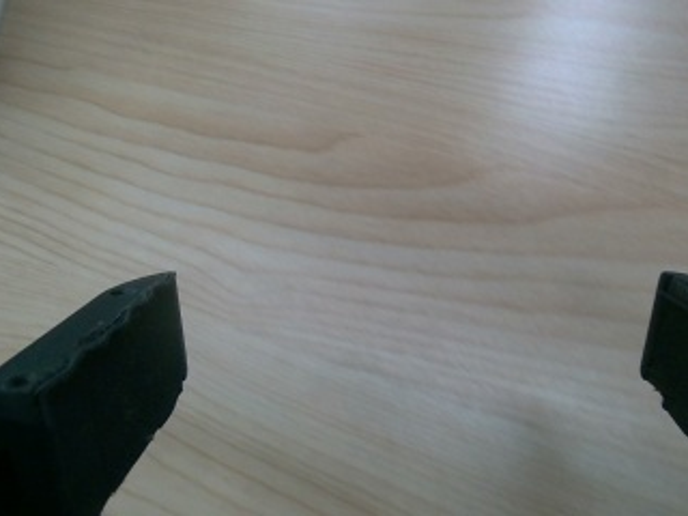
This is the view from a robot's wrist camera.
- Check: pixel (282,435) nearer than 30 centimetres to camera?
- Yep
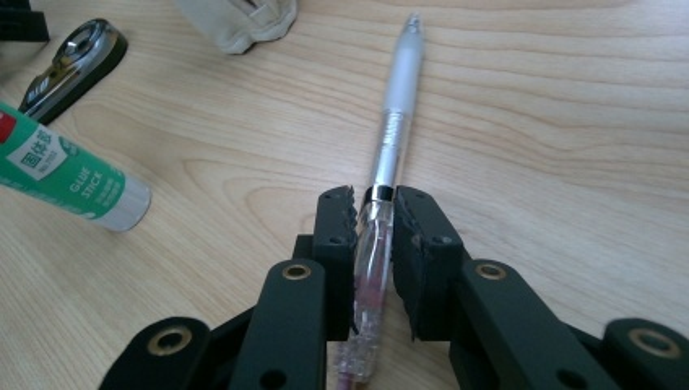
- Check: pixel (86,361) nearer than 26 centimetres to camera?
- Yep
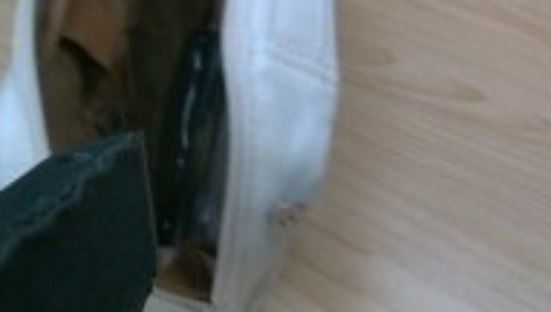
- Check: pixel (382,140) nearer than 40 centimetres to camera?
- Yep
